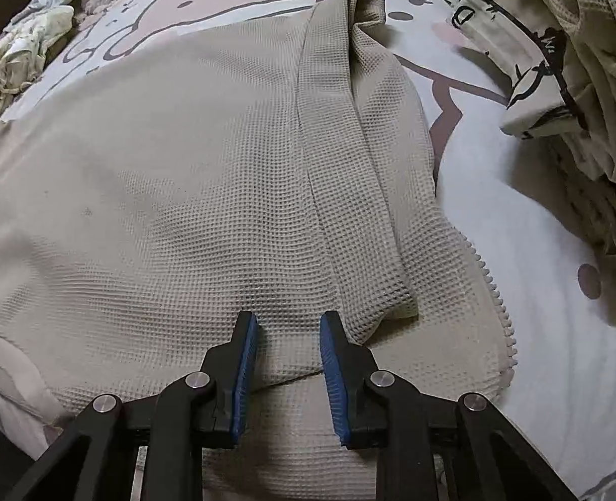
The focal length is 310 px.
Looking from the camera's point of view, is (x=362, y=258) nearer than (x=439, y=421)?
No

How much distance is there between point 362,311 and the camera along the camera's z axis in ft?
0.366

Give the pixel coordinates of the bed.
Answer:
(553, 349)

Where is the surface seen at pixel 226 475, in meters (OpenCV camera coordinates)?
(-0.030, 0.087, 0.094)

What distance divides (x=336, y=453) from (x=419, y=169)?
0.123m

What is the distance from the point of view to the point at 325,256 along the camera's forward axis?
0.125 meters

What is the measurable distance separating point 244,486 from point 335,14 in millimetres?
286

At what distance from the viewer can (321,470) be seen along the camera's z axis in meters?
0.092

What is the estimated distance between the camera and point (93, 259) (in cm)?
14.1

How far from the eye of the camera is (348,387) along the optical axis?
79 mm

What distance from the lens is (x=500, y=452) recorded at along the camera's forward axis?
0.177ft

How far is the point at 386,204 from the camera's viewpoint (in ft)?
0.423

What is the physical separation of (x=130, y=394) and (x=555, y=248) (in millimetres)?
200

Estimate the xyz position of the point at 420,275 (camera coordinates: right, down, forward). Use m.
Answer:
(0.044, 0.010, 0.117)

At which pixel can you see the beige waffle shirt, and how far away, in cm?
(166,198), 15.2 cm

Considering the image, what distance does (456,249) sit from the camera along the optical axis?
117 mm

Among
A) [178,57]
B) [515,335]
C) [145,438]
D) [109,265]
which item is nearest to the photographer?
[145,438]

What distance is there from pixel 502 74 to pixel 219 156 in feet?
0.678

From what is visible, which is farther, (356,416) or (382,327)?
(382,327)
